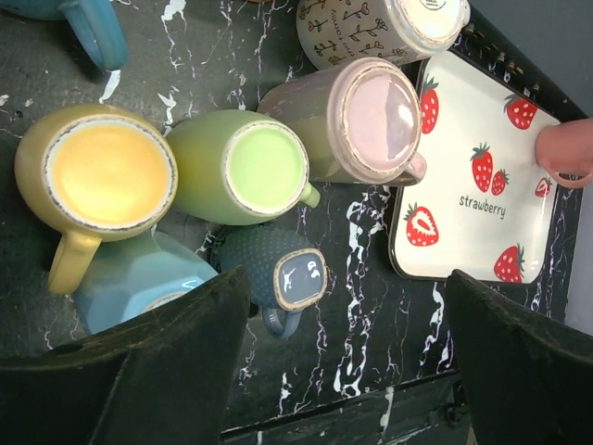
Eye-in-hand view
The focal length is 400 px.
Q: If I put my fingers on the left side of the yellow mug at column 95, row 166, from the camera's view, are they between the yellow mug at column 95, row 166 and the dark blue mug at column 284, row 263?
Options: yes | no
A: no
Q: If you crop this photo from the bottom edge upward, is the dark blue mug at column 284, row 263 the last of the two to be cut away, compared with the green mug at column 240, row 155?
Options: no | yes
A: no
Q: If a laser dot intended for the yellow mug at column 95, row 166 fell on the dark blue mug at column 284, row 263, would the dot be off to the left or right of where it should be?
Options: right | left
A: right
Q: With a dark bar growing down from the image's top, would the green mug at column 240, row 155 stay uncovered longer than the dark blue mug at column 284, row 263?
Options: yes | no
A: no
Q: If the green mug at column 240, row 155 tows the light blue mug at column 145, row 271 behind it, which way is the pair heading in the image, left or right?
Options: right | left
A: right
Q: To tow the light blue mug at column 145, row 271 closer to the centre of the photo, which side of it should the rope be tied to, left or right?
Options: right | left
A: right
